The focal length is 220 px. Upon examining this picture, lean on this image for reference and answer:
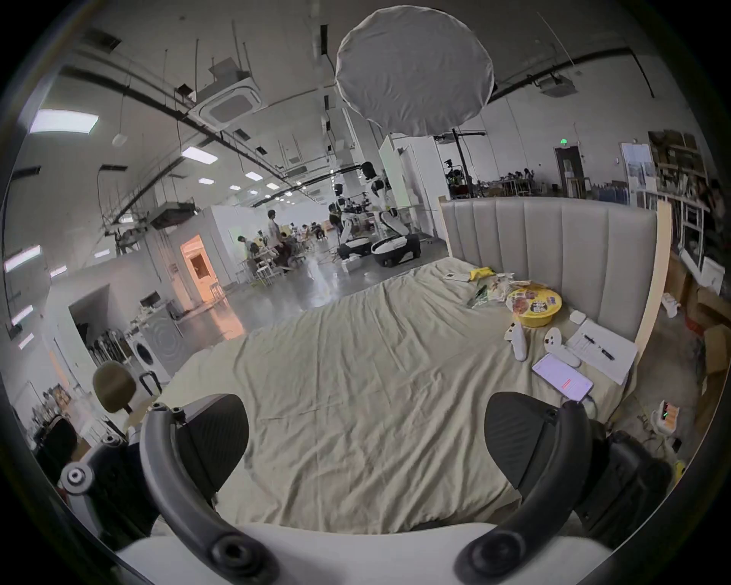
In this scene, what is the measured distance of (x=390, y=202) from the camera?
9.587 ft

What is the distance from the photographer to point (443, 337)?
658mm

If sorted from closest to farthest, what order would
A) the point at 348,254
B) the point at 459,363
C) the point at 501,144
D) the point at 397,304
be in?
1. the point at 459,363
2. the point at 397,304
3. the point at 348,254
4. the point at 501,144

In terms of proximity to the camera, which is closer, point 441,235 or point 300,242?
point 441,235

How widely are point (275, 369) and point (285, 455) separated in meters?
0.41

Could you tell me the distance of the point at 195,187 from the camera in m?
5.39

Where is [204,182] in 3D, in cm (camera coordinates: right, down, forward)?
(-563.1, -384.8, 548.8)

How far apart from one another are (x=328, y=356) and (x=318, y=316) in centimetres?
40.1

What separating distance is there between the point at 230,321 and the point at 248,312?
41.8 centimetres

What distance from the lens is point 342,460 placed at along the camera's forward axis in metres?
0.38

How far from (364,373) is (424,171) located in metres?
3.29

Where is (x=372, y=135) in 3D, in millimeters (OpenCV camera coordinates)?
(187, -4389, 5018)

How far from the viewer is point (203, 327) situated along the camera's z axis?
3840mm

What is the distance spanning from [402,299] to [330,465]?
2.474 ft

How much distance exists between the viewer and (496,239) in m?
0.80

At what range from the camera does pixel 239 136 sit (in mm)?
5192

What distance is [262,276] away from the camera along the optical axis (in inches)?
220.80

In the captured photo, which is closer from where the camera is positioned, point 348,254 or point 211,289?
point 348,254

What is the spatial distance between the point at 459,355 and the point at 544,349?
249 millimetres

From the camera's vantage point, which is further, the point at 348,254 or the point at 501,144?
the point at 501,144

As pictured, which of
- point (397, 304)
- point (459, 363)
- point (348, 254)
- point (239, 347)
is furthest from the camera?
point (348, 254)

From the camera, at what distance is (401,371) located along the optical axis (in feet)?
1.94

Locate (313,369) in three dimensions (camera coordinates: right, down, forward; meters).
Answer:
(-0.185, 0.271, 0.720)
